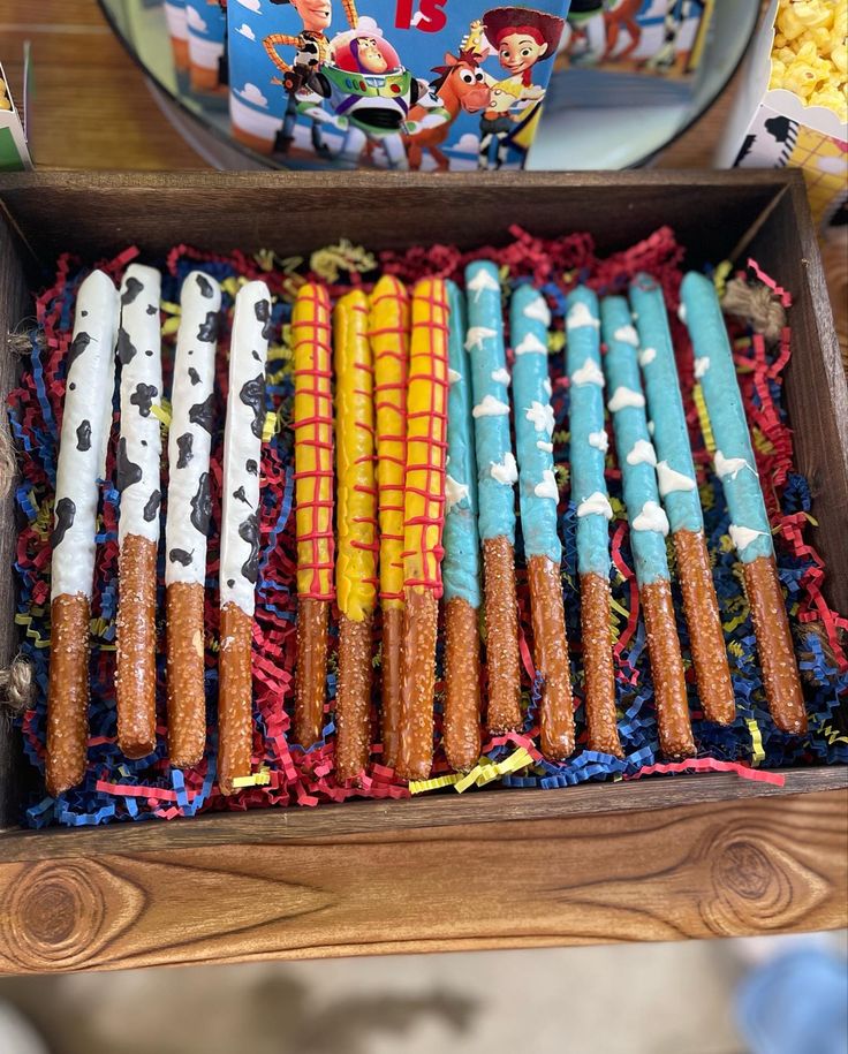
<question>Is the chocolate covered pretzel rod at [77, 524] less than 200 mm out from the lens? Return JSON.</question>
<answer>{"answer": false}</answer>
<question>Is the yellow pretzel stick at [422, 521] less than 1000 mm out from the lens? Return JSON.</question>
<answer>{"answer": true}</answer>
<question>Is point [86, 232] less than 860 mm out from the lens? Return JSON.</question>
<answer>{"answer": true}</answer>
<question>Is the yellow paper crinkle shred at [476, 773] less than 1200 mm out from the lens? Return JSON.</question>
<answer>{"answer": true}</answer>
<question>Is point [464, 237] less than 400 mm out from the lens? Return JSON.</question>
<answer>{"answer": false}</answer>
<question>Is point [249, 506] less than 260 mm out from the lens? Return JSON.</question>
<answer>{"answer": false}</answer>
